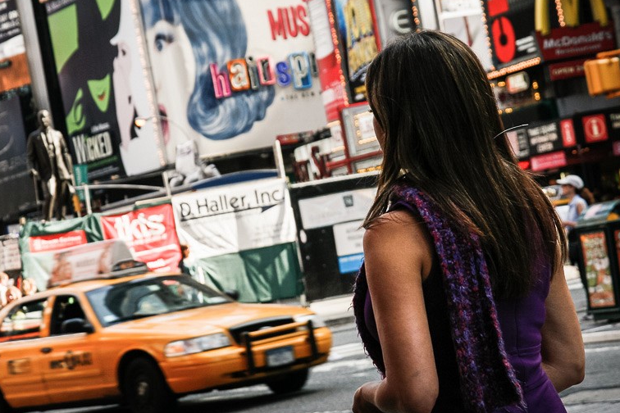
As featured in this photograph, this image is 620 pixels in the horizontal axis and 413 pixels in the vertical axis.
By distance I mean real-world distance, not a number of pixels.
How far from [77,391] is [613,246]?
6.16 m

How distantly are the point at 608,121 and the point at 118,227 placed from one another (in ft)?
63.5

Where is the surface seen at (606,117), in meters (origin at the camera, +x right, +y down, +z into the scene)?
(9.36, -2.81, 37.87)

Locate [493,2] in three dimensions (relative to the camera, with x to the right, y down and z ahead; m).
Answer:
(6.35, -7.09, 41.47)

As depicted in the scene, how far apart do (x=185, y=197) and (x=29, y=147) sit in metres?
8.48

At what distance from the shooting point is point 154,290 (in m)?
13.2

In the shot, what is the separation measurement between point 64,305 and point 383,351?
36.5 feet

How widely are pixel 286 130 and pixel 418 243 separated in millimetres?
56145

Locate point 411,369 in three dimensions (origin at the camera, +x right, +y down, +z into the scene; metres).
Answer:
(0.20, 0.33, 2.42)

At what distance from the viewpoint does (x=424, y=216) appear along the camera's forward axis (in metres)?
2.46

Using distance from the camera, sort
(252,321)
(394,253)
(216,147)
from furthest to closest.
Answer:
1. (216,147)
2. (252,321)
3. (394,253)

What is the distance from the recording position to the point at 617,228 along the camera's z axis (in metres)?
13.7

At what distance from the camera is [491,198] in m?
2.56

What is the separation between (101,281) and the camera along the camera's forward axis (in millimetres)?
13413

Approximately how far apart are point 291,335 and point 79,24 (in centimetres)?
5251

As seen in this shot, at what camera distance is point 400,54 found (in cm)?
258

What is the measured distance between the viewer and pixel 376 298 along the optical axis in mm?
2437

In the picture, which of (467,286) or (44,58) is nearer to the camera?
(467,286)

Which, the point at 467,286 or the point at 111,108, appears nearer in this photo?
the point at 467,286

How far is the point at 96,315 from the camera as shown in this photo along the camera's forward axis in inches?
499

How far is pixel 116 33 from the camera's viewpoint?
5918 centimetres

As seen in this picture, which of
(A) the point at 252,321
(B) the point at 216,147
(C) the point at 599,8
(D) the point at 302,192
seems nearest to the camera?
(A) the point at 252,321

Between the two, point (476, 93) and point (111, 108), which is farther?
point (111, 108)
